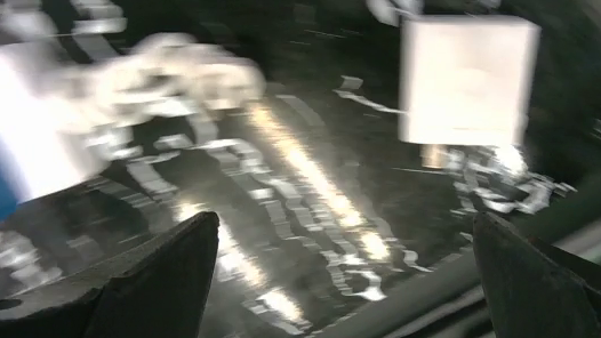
<question>Looking at the image, is the white charger block at (465, 64) situated on the gripper's left or right?</question>
<answer>right</answer>
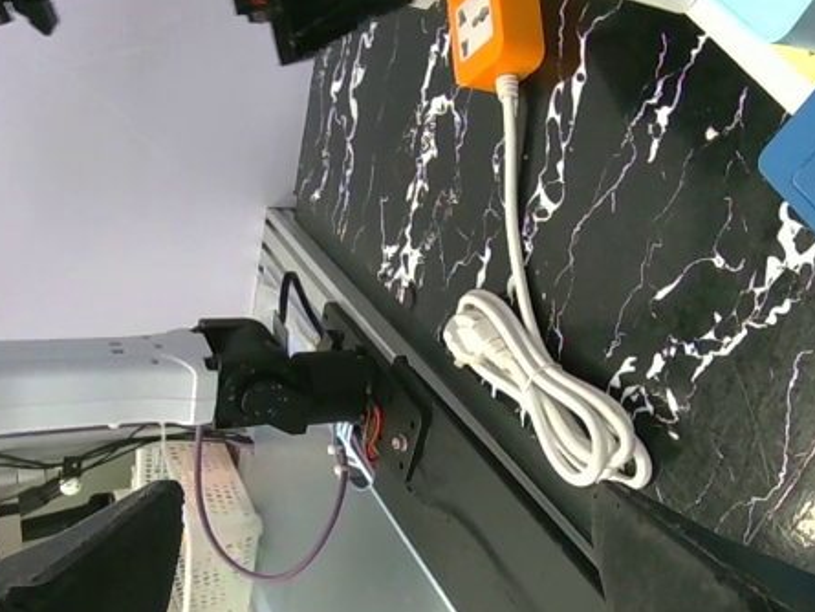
<question>Looking at the image, is the plug at (493, 2) situated on the gripper's left or right?</question>
<answer>right</answer>
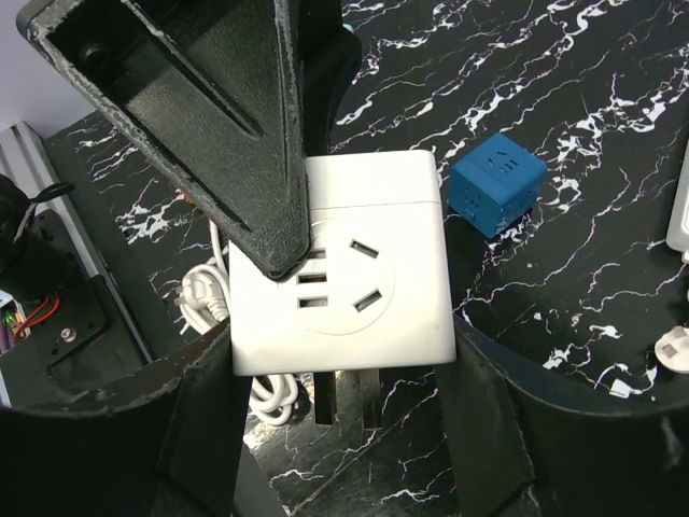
<question>Looking at the image, is the blue plug situated on the gripper's left or right?</question>
<answer>right</answer>
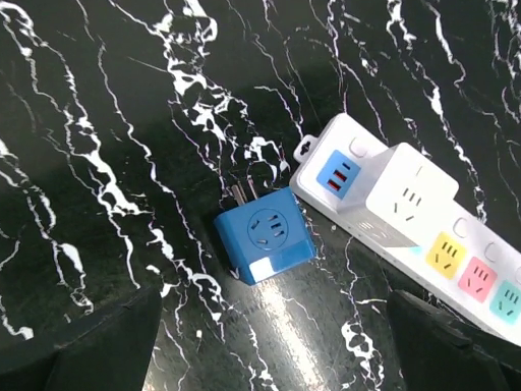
<question>Looking at the image, is the plug at (263, 232) situated on the gripper's left or right?</question>
<answer>left</answer>
